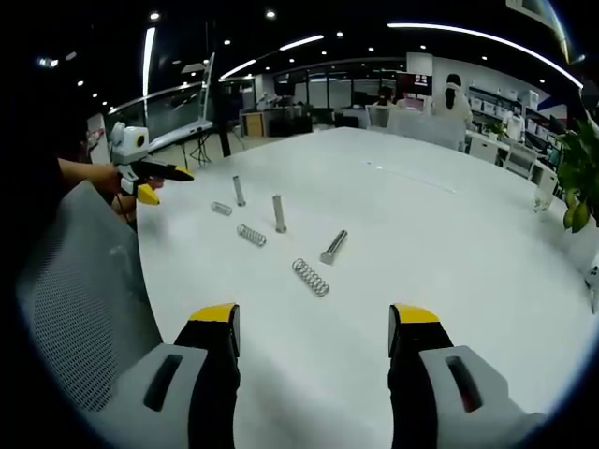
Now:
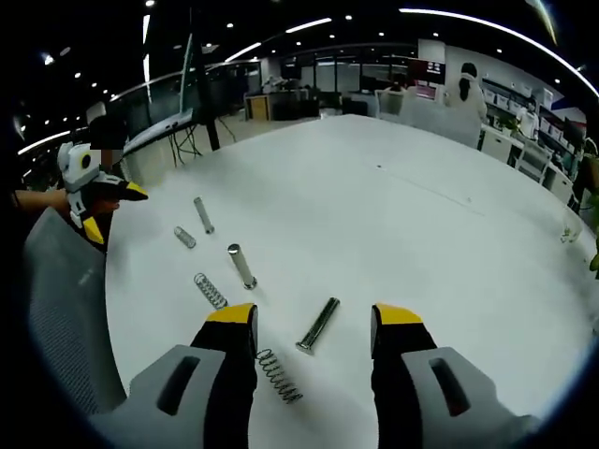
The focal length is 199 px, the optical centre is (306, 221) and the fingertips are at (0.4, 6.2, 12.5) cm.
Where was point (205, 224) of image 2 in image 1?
[239, 198]
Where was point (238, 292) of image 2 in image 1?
[272, 235]
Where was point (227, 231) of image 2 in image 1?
[257, 204]
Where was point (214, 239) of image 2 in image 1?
[246, 209]
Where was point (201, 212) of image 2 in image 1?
[237, 188]
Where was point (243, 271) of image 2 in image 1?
[279, 217]
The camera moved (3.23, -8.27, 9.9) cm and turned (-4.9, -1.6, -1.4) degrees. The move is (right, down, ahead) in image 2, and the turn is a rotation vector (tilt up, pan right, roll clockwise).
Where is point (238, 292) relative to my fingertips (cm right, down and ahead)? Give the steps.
Match in image 1: (272, 235)
Lens distortion: too large to triangulate
Estimated depth ≈ 19.6 cm
Right of the camera ≈ -7.4 cm
Down from the camera ≈ 7.7 cm
From the fingertips = (right, down, depth) - fingertips = (-7.4, 7.7, 19.6) - (0.4, 6.2, 12.5) = (-7.8, 1.5, 7.1) cm
Between the fingers? no
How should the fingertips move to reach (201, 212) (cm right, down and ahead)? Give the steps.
Match in image 1: (237, 188)
Lens distortion: too large to triangulate
Estimated depth ≈ 24.9 cm
Right of the camera ≈ -14.6 cm
Down from the camera ≈ -1.2 cm
From the fingertips = (right, down, depth) - fingertips = (-14.6, -1.2, 24.9) - (0.4, 6.2, 12.5) = (-15.0, -7.4, 12.4) cm
Between the fingers? no
